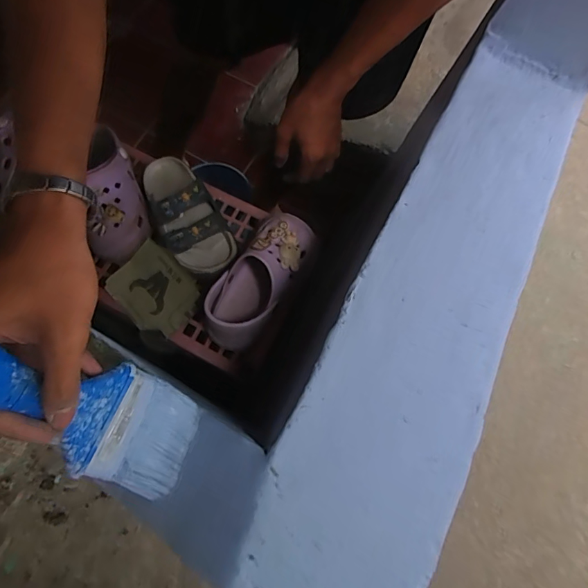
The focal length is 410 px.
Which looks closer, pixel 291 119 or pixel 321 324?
pixel 291 119

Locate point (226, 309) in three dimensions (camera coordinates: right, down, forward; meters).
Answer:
(-0.086, 0.015, 0.514)

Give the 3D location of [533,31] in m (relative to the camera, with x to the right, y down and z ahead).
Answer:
(0.240, -0.267, 0.407)

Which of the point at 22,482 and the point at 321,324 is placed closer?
the point at 22,482

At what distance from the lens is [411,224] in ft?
1.24

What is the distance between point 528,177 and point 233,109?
1002 mm

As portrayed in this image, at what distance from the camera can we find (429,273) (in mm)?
369

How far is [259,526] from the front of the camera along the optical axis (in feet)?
0.99

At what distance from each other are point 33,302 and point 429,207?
329mm

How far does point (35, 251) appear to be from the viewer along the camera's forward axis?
0.20 meters

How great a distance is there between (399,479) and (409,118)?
93.5 centimetres

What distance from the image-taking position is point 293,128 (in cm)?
50.2

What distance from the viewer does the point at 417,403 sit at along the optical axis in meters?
0.34

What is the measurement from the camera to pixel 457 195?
394 mm

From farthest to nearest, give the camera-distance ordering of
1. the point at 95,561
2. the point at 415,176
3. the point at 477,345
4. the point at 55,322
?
the point at 95,561
the point at 415,176
the point at 477,345
the point at 55,322

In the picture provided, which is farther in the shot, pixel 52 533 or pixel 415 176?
pixel 52 533

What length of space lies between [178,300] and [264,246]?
133mm

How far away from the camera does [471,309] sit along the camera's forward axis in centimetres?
36.2

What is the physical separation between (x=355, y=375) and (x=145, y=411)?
161mm

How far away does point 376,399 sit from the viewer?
1.099 ft

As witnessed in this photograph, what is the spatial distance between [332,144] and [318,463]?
14.98 inches

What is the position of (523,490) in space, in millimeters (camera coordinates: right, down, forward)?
(343, 288, 734)

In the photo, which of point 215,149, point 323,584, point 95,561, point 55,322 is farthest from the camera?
point 215,149
